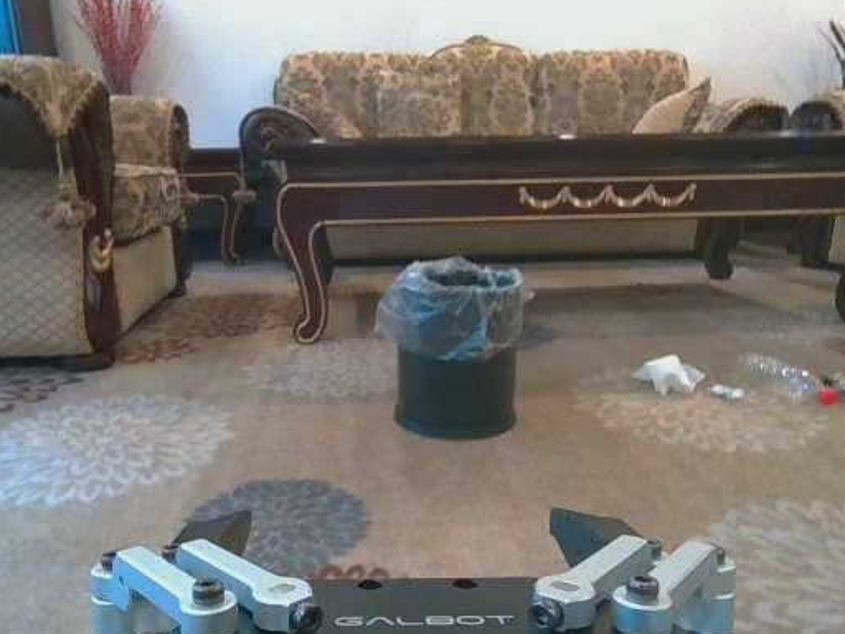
distance camera to the trash bin ... 106.1 cm
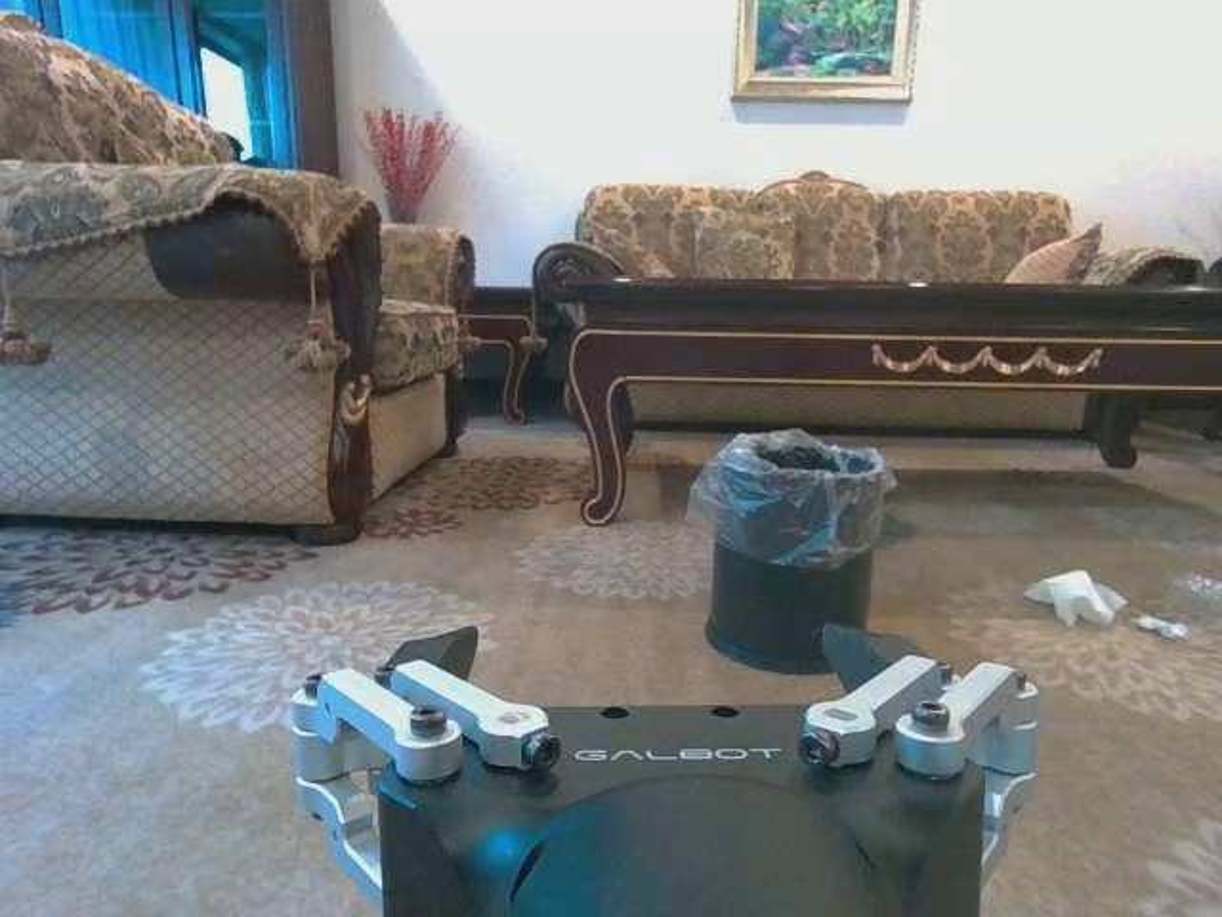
distance camera to the trash bin ... 92.4 cm
